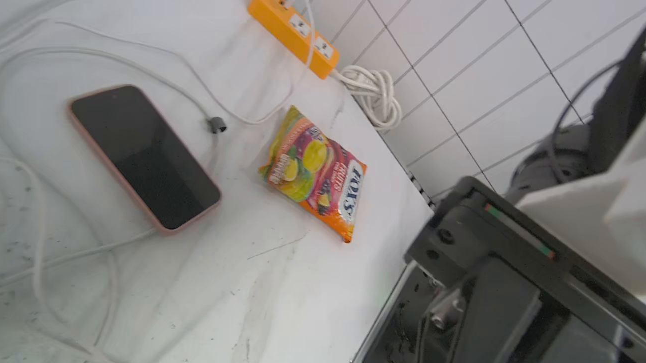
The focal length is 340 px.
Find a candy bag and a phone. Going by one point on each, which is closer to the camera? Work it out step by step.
Candy bag: pixel (313, 174), depth ≈ 43.8 cm
Phone: pixel (144, 164), depth ≈ 32.7 cm
Depths: 32.7 < 43.8
Closer to the camera: phone
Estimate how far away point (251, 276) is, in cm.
36.5
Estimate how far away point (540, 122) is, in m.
0.529
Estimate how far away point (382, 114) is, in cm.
63.1
